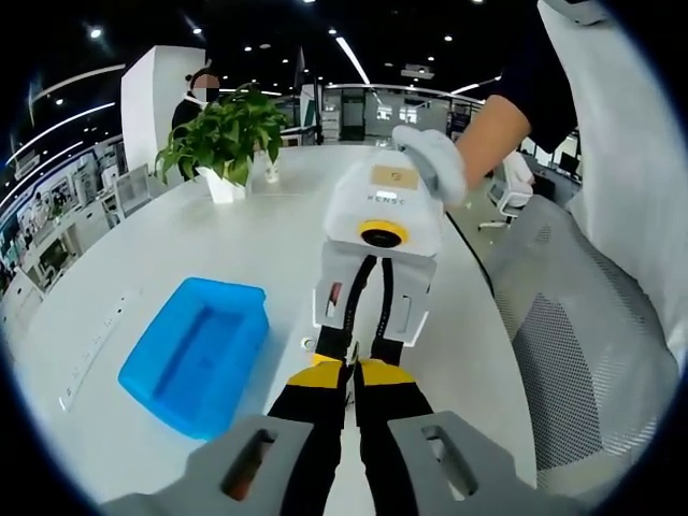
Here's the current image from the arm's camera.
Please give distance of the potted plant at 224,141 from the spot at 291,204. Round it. 0.25 metres.
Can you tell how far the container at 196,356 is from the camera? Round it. 0.20 metres.
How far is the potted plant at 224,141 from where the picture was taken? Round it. 0.44 metres.
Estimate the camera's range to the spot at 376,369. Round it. 0.10 metres.
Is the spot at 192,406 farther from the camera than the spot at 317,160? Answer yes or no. No.
